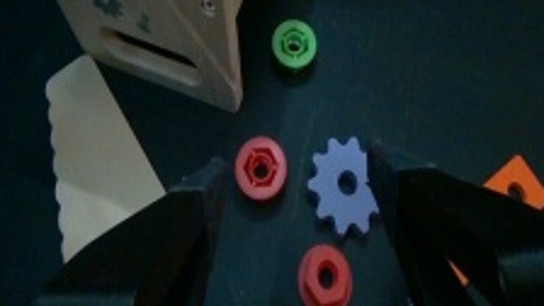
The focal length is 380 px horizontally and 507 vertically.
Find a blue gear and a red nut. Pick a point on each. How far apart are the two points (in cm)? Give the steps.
Blue gear: at (341, 190), depth ~ 23.9 cm
Red nut: at (324, 278), depth ~ 22.0 cm
Gap in the image plane ~ 3.7 cm
Depth gap = 23.9 - 22.0 = 1.9 cm
Distance = sqrt(gap in the image plane**2 + depth gap**2) = sqrt(3.7**2 + 1.9**2) = 4.2 cm
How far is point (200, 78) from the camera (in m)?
0.244
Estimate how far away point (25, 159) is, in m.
0.237
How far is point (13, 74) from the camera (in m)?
0.259
